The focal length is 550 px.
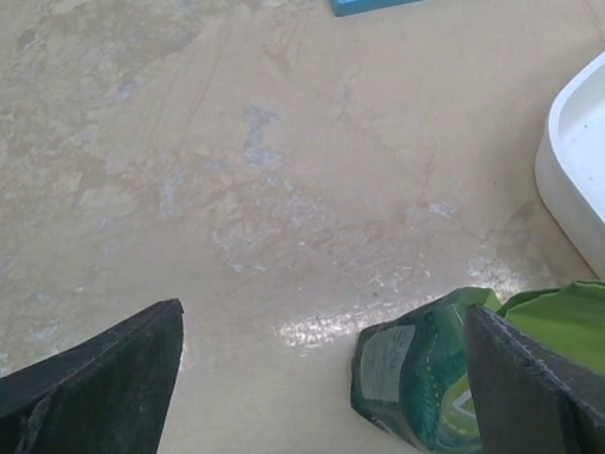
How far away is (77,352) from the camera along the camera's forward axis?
10.9 cm

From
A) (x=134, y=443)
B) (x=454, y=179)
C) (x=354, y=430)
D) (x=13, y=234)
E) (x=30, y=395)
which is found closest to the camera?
(x=30, y=395)

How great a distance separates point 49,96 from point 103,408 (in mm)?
426

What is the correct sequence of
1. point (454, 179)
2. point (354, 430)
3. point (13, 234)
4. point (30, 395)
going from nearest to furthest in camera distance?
point (30, 395), point (354, 430), point (13, 234), point (454, 179)

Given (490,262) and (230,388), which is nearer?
(230,388)

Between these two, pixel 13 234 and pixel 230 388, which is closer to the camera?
pixel 230 388

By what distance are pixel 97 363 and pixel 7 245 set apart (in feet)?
1.216

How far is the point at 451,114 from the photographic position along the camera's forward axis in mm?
490

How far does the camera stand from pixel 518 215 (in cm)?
46.2

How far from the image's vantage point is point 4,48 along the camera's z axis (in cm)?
47.9

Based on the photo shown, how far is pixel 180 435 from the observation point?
15.34 inches

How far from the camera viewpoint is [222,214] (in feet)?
1.458

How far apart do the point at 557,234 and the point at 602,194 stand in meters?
0.061

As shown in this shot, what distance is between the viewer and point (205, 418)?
0.394 metres

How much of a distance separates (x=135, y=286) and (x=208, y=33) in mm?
235

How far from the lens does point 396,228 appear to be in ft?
1.478

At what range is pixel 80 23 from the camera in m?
0.492

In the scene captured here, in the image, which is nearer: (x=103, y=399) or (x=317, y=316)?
(x=103, y=399)

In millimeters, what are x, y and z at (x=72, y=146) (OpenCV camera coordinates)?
(-183, -64, 454)

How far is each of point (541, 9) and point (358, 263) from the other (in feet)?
1.109

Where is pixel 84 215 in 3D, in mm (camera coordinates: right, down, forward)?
(-166, -9, 436)

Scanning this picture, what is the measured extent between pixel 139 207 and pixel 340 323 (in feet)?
0.596

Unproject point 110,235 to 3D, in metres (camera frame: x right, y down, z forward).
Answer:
(-0.146, 0.006, 0.432)
